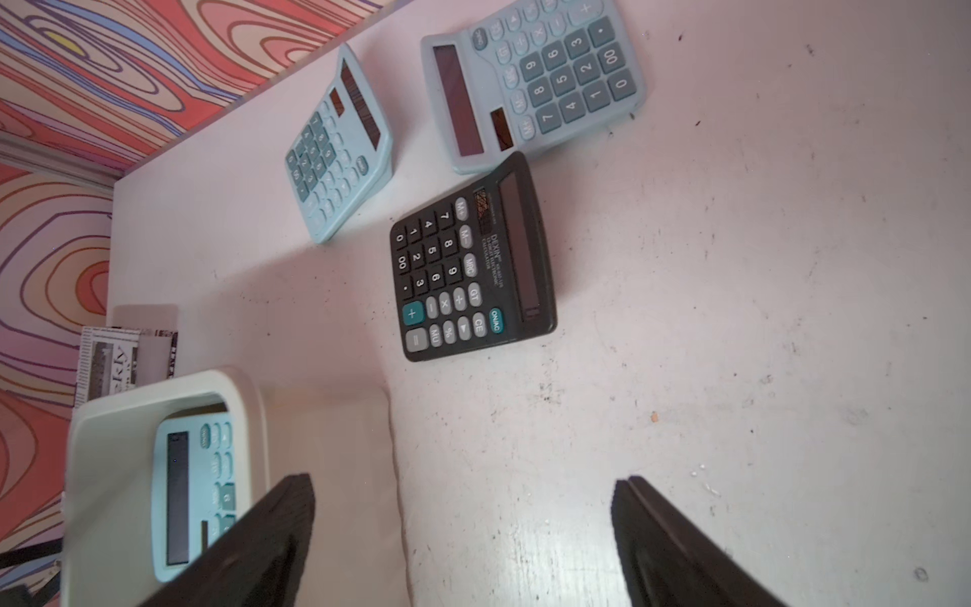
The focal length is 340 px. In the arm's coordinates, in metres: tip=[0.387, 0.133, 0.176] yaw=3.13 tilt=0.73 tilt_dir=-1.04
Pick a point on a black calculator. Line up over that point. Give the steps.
Black calculator: at (470, 256)
Where the gripper would land: (566, 411)
Offset right in the image ≈ -0.063 m
Offset up in the image ≈ 0.106 m
Image right, in the arm's axes = (cos(yaw), sin(yaw)) = (cos(3.13), sin(3.13)) = (-1.000, 0.012)
Image up, in the arm's axes = (-sin(yaw), cos(yaw)) = (-0.012, -1.000)
Move = offset right × image right + offset up × image up = -0.063 × (-1.000, 0.012) + 0.106 × (-0.012, -1.000) = (0.062, -0.107) m
Goal = tip + move = (0.387, 0.133) + (0.062, -0.107) = (0.449, 0.026) m
Length of the move = √(0.062² + (-0.107)²) = 0.124 m
Lined up before the move (within 0.02 m)? 0.124 ≥ 0.02, so no
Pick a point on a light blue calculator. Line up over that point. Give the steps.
Light blue calculator: at (537, 74)
Where the gripper would land: (566, 411)
Offset right in the image ≈ -0.011 m
Offset up in the image ≈ 0.235 m
Image right, in the arm's axes = (cos(yaw), sin(yaw)) = (cos(3.13), sin(3.13)) = (-1.000, 0.012)
Image up, in the arm's axes = (-sin(yaw), cos(yaw)) = (-0.012, -1.000)
Move = offset right × image right + offset up × image up = -0.011 × (-1.000, 0.012) + 0.235 × (-0.012, -1.000) = (0.008, -0.235) m
Goal = tip + move = (0.387, 0.133) + (0.008, -0.235) = (0.395, -0.102) m
Length of the move = √(0.008² + (-0.235)²) = 0.235 m
Lined up before the move (within 0.02 m)? 0.235 ≥ 0.02, so no
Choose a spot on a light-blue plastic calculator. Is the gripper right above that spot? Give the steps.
Light-blue plastic calculator: at (193, 479)
Where the gripper would land: (566, 411)
Offset right in the image ≈ -0.291 m
Offset up in the image ≈ -0.061 m
Image right, in the arm's axes = (cos(yaw), sin(yaw)) = (cos(3.13), sin(3.13)) = (-1.000, 0.012)
Image up, in the arm's axes = (-sin(yaw), cos(yaw)) = (-0.012, -1.000)
Move = offset right × image right + offset up × image up = -0.291 × (-1.000, 0.012) + (-0.061) × (-0.012, -1.000) = (0.292, 0.058) m
Goal = tip + move = (0.387, 0.133) + (0.292, 0.058) = (0.679, 0.191) m
Length of the move = √(0.292² + 0.058²) = 0.298 m
Lined up (within 0.02 m)? 0.298 ≥ 0.02, so no
